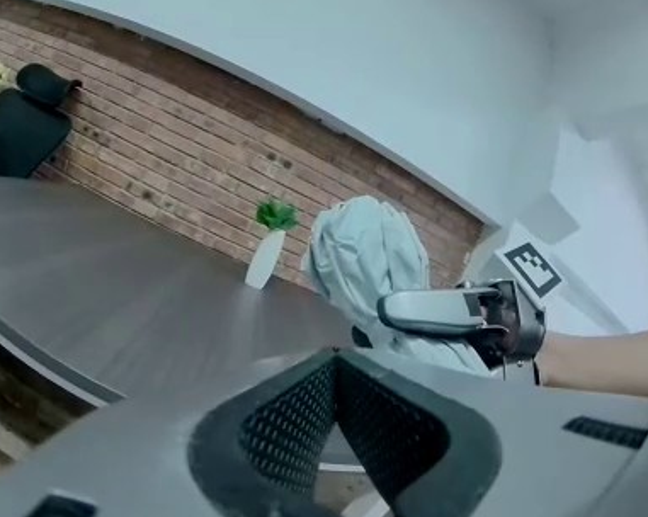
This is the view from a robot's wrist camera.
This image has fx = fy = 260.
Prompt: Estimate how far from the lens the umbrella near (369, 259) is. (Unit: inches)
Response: approximately 8.1 in

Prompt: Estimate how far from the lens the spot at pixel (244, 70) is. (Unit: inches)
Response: approximately 31.0 in

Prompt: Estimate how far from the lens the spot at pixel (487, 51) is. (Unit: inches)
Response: approximately 38.1 in

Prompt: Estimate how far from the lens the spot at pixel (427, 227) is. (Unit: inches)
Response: approximately 47.2 in

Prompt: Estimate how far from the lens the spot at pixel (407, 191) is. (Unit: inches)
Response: approximately 44.9 in

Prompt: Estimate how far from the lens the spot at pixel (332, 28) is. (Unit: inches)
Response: approximately 31.6 in

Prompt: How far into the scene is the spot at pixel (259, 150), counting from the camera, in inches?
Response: approximately 38.0 in

